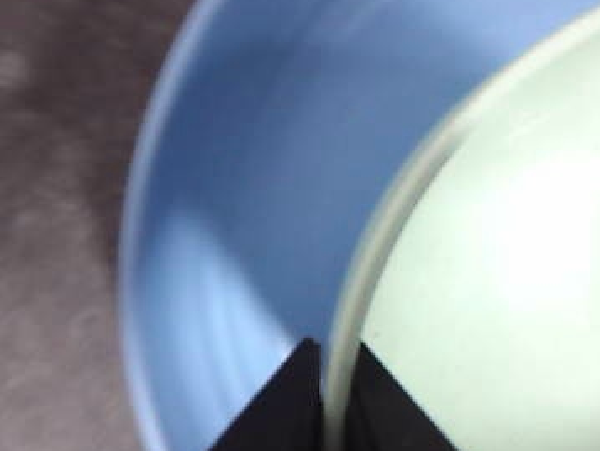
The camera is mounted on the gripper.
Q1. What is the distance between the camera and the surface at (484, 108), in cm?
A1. The depth is 10.2 centimeters.

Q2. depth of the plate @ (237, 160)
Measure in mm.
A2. I'd estimate 161 millimeters.

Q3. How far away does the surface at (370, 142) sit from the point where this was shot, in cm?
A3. About 17.2 centimeters.

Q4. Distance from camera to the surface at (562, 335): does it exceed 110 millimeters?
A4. Yes

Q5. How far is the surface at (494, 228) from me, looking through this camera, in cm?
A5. That's 16.3 centimeters.

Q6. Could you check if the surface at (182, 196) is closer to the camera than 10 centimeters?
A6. No

